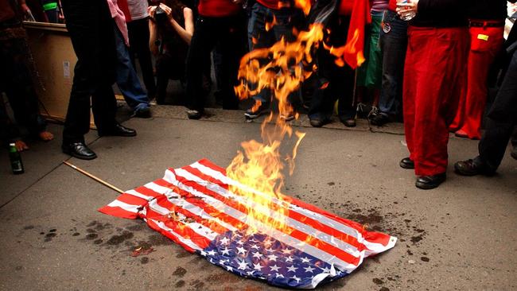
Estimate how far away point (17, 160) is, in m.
4.070
